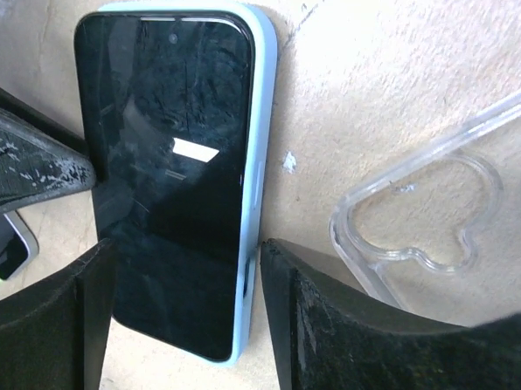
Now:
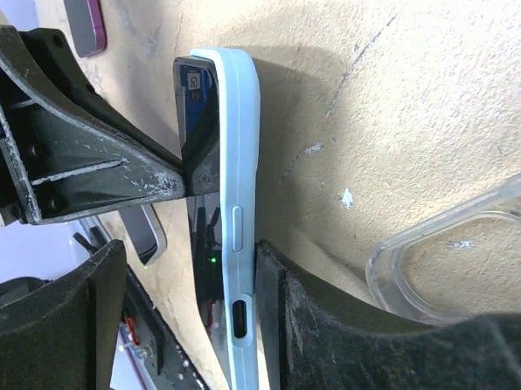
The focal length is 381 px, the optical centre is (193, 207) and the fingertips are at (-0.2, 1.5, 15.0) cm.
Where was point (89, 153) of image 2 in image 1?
out of view
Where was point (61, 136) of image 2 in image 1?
out of view
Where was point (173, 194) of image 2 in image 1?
[81, 185]
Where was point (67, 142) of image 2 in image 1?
out of view
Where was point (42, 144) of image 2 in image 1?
out of view
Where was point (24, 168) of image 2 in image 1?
out of view
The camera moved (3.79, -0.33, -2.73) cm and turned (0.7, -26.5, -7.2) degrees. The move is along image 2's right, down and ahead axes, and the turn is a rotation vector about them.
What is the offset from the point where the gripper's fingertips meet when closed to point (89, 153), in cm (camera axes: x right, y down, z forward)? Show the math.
Same point in image 1: out of view, so can't triangulate
Depth by eye: about 19.1 cm
Right of the camera = (x - centre x) * depth / focal length = (89 - 193) * 19.1 / 381 = -5.2 cm
Down from the camera = (y - centre y) * depth / focal length = (153 - 207) * 19.1 / 381 = -2.7 cm
From the fingertips = (right, down, depth) - fingertips = (-5.2, -2.7, 19.1) - (-0.2, 1.5, 15.0) = (-5.0, -4.2, 4.1) cm
Between the fingers? no
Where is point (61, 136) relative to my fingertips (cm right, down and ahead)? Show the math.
Same point in image 1: out of view, so can't triangulate
Depth by eye: about 19.2 cm
Right of the camera = (x - centre x) * depth / focal length = (61 - 193) * 19.2 / 381 = -6.7 cm
Down from the camera = (y - centre y) * depth / focal length = (136 - 207) * 19.2 / 381 = -3.6 cm
From the fingertips = (right, down, depth) - fingertips = (-6.7, -3.6, 19.2) - (-0.2, 1.5, 15.0) = (-6.5, -5.1, 4.2) cm
Between the fingers? no
